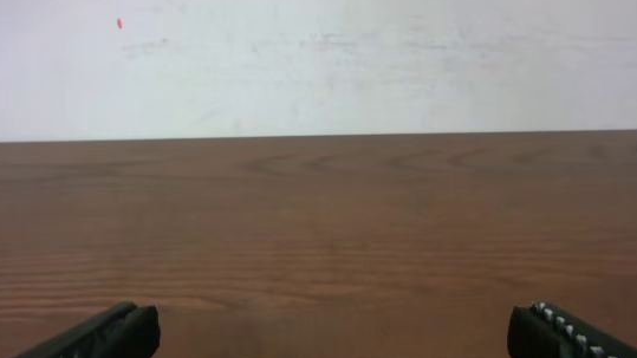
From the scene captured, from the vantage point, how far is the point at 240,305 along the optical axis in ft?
1.046

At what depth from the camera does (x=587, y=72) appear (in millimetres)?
619

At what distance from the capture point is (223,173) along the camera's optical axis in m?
0.515

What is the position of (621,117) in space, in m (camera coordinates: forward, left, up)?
(0.666, -0.547, 0.111)

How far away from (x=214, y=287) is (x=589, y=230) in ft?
1.308

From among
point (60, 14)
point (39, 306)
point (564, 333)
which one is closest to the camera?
point (564, 333)

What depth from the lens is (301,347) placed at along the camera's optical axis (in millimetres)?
283

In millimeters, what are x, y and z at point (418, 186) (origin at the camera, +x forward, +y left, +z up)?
(490, -130, -9)

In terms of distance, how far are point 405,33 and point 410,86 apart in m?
0.082

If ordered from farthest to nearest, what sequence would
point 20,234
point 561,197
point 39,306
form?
point 561,197
point 20,234
point 39,306

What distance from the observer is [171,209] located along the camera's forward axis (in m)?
0.441

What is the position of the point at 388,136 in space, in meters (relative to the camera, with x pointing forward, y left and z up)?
(0.629, -0.115, 0.070)

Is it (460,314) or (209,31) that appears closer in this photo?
(460,314)

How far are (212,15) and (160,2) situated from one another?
67 millimetres

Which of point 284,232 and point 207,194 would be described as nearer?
point 284,232

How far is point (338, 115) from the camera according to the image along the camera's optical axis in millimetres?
620

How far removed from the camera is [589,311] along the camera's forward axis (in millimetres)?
310

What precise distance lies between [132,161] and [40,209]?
13.1cm

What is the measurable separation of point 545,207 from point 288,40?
408 millimetres

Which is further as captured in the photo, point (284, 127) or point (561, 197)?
point (284, 127)

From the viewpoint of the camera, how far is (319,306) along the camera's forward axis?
0.317 meters

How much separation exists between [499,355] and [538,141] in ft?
1.510

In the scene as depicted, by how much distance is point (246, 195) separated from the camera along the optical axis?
0.468m
